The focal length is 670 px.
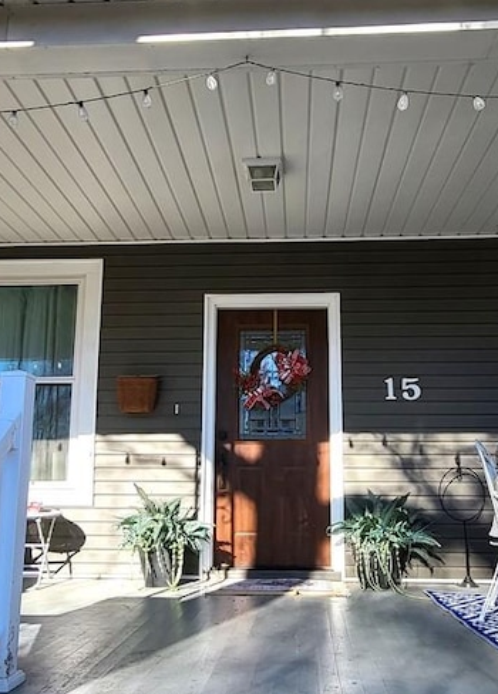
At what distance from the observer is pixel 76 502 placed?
14.7 feet

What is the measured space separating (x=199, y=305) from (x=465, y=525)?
231 centimetres

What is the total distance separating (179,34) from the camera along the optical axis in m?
2.57

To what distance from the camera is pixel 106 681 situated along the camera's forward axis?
207cm

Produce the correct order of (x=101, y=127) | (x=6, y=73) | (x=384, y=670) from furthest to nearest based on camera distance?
(x=101, y=127)
(x=6, y=73)
(x=384, y=670)

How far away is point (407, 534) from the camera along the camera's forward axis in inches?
159

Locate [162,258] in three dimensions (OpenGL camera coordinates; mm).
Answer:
(-617, 630, -4782)

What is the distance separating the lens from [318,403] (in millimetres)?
4610

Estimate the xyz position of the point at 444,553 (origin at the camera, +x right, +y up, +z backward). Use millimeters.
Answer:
(1266, -1345, -4304)

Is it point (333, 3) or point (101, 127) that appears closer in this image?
point (333, 3)

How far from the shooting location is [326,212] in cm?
435

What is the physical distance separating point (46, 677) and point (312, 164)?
2825mm

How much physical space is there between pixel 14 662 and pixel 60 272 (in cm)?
324

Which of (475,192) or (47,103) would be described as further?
(475,192)

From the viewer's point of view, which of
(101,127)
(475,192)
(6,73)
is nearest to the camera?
(6,73)

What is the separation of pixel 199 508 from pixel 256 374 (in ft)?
3.28

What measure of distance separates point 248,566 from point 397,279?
2220 millimetres

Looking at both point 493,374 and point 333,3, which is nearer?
point 333,3

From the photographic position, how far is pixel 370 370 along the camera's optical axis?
15.0 ft

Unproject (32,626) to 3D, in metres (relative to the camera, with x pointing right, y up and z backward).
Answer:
(-0.97, -1.26, -2.93)

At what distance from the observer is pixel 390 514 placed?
13.5 ft

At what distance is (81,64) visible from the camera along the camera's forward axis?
8.98 feet

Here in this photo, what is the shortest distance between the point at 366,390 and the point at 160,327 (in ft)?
4.89
